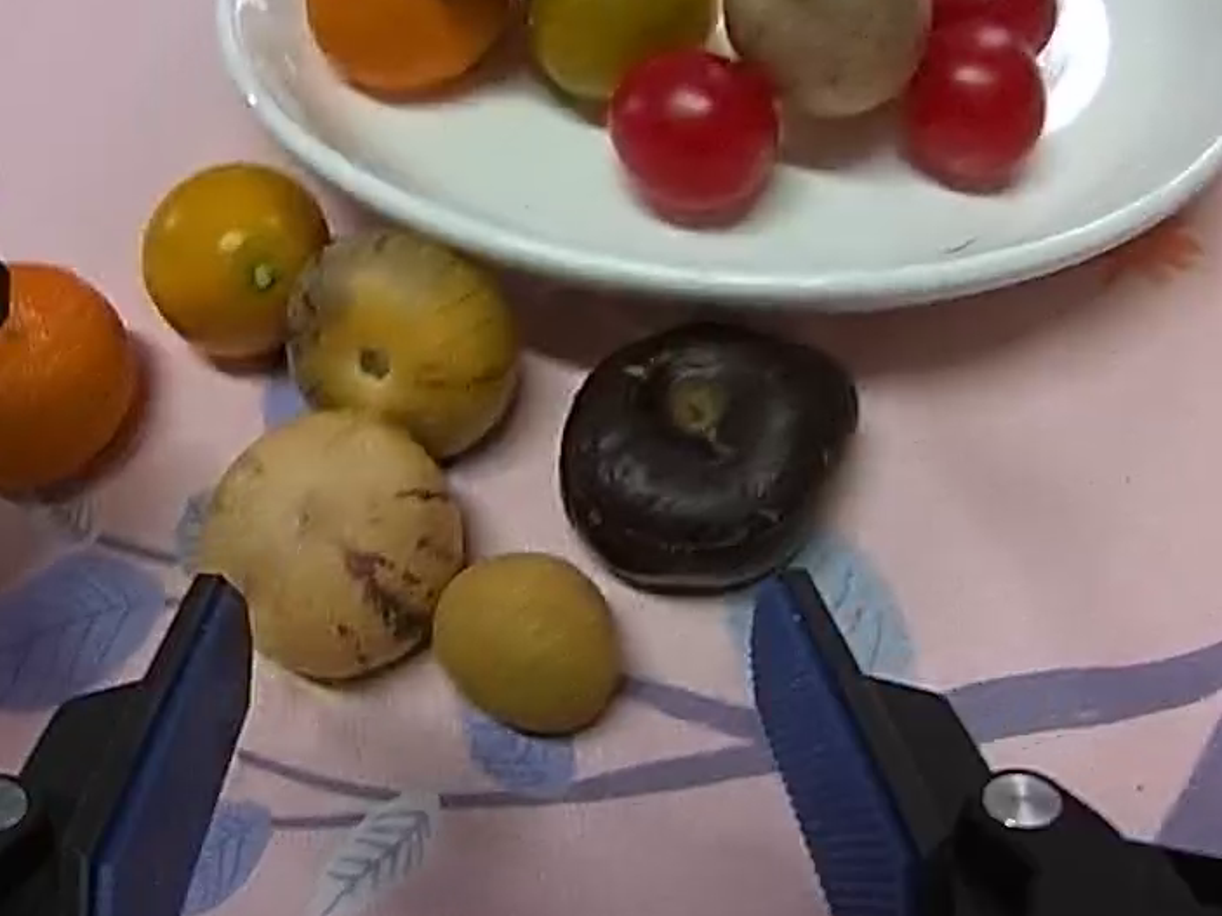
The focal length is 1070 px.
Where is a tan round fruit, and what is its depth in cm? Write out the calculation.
Position in the image: (400, 331)
Edge pixels: (296, 292), (517, 384)
Span in the image = √((517 - 296)² + (384 - 292)²) = 239 px
Actual span ≈ 4.1 cm
Distance = focal length × actual span / span in the image = 1070 × 4.1 / 239 = 18.4 cm
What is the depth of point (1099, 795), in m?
0.134
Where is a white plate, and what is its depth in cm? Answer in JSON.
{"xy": [1153, 65], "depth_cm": 20.9}
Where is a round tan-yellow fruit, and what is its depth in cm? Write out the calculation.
Position in the image: (332, 527)
Edge pixels: (261, 438), (415, 651)
Span in the image = √((415 - 261)² + (651 - 438)²) = 263 px
Actual span ≈ 4.0 cm
Distance = focal length × actual span / span in the image = 1070 × 4.0 / 263 = 16.3 cm
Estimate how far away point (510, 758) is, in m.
0.157
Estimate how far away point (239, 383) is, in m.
0.212
